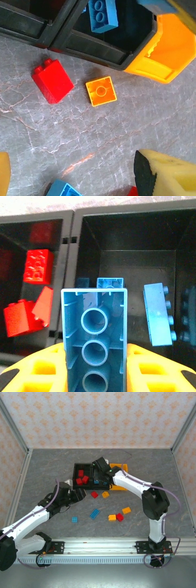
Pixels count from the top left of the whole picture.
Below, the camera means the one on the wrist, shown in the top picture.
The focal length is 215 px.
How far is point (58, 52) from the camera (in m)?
0.225
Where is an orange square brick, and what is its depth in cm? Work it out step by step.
Location: (100, 91)
Edge pixels: (97, 79), (104, 104)
Size in pixels = sqrt((104 - 97)**2 + (104 - 79)**2) = 26 px
Real size ~ 3.2 cm
Distance = focal length * real size / size in pixels = 215 * 3.2 / 26 = 26.5 cm
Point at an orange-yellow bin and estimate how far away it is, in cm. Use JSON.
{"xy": [166, 55], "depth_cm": 35.7}
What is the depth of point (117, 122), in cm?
31.2
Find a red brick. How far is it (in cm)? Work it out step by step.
Location: (52, 80)
Edge pixels: (42, 65), (64, 97)
Size in pixels = sqrt((64 - 42)**2 + (97 - 65)**2) = 39 px
Real size ~ 4.2 cm
Distance = focal length * real size / size in pixels = 215 * 4.2 / 39 = 23.2 cm
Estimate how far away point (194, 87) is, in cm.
50.6
